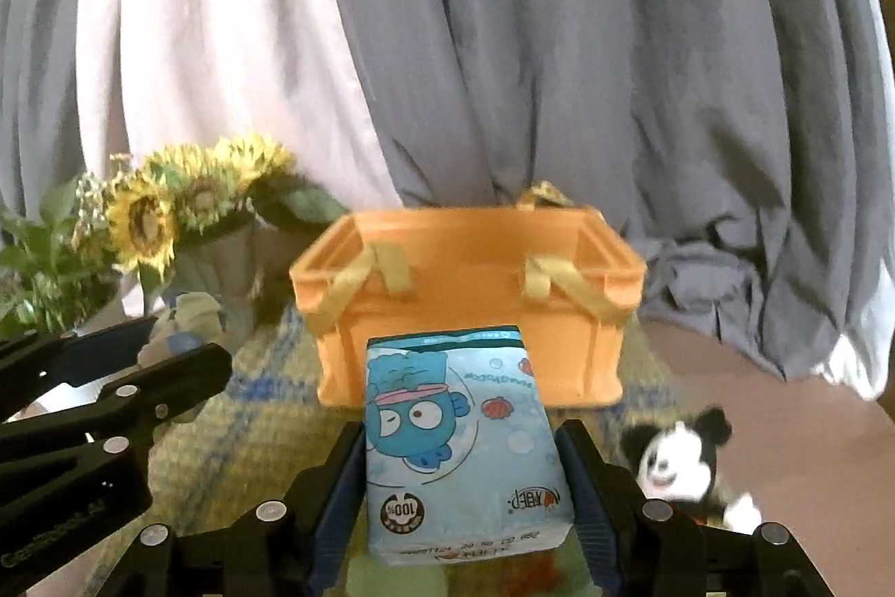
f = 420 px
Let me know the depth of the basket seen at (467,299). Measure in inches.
13
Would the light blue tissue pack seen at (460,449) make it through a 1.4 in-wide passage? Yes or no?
no
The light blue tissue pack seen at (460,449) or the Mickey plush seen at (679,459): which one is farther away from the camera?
Mickey plush
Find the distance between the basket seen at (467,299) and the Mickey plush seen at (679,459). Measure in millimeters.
196
